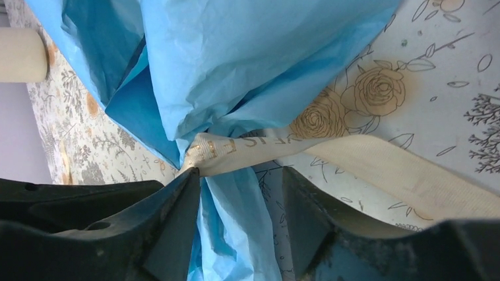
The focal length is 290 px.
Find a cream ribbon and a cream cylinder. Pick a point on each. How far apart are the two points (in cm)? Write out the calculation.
Cream ribbon: at (444, 197), depth ≈ 14.0 cm
Cream cylinder: at (3, 57), depth ≈ 47.4 cm
Offset in the image plane ≈ 52.8 cm
Depth offset = 47.4 - 14.0 = 33.4 cm
Distance = sqrt(offset in the image plane^2 + depth offset^2) = sqrt(52.8^2 + 33.4^2) = 62.5 cm
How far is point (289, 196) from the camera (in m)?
0.123
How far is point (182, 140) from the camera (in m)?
0.147
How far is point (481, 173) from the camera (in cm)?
12.9
